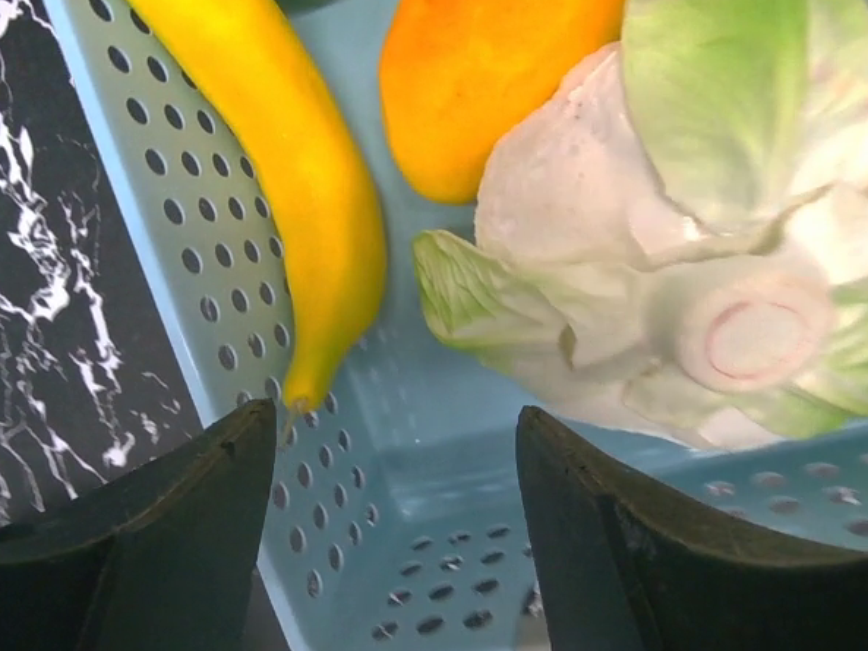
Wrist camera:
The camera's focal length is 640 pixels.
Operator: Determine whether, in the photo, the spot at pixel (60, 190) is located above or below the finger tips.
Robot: Above.
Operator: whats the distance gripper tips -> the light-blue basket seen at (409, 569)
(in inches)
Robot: About 3.5 inches.
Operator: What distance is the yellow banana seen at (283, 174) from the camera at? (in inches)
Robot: About 8.1 inches.
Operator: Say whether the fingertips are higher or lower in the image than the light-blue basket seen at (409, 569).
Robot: Higher.
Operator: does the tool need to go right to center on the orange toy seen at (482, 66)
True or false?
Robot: True.
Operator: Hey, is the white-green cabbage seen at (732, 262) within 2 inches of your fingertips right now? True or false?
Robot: False.
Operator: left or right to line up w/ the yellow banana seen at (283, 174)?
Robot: Left.
